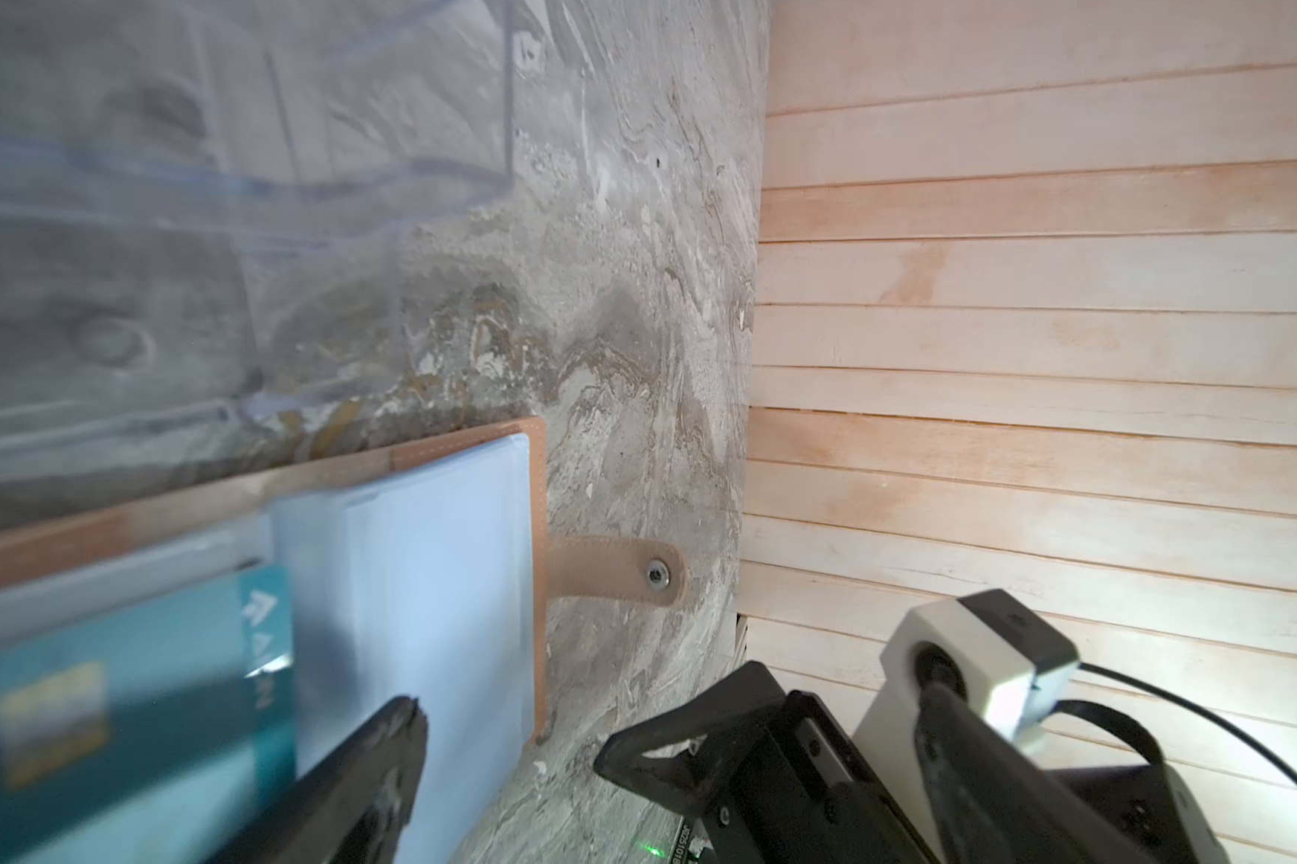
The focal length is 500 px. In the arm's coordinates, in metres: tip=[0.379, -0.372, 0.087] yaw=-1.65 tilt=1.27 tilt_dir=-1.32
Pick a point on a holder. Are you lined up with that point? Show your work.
Holder: pixel (447, 558)
Going straight down, the gripper lands at: (413, 651)
Offset right in the image ≈ 0.011 m
Offset up in the image ≈ 0.017 m
Image right, in the arm's axes = (cos(yaw), sin(yaw)) = (cos(-1.65), sin(-1.65)) = (-0.079, -0.997)
Image up, in the arm's axes = (-sin(yaw), cos(yaw)) = (0.997, -0.079)
Move = offset right * image right + offset up * image up = 0.011 * (-0.079, -0.997) + 0.017 * (0.997, -0.079) = (0.016, -0.012) m
Goal = tip + move = (0.379, -0.372) + (0.016, -0.012) = (0.395, -0.384) m
Distance to move = sqrt(0.016^2 + (-0.012)^2) = 0.02000 m
Lined up (within 0.02 m)? 0.02000 >= 0.02, so no
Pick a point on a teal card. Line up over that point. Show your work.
Teal card: pixel (145, 666)
Going straight down, the gripper lands at: (413, 651)
Offset right in the image ≈ -0.045 m
Offset up in the image ≈ 0.025 m, ignoring height (the point only appears below the landing spot because of the viewpoint)
Image right, in the arm's axes = (cos(yaw), sin(yaw)) = (cos(-1.65), sin(-1.65)) = (-0.079, -0.997)
Image up, in the arm's axes = (-sin(yaw), cos(yaw)) = (0.997, -0.079)
Move = offset right * image right + offset up * image up = -0.045 * (-0.079, -0.997) + 0.025 * (0.997, -0.079) = (0.028, 0.043) m
Goal = tip + move = (0.379, -0.372) + (0.028, 0.043) = (0.407, -0.329) m
Distance to move = sqrt(0.028^2 + 0.043^2) = 0.051 m
Lined up to begin with (within 0.02 m)? 0.051 >= 0.02, so no
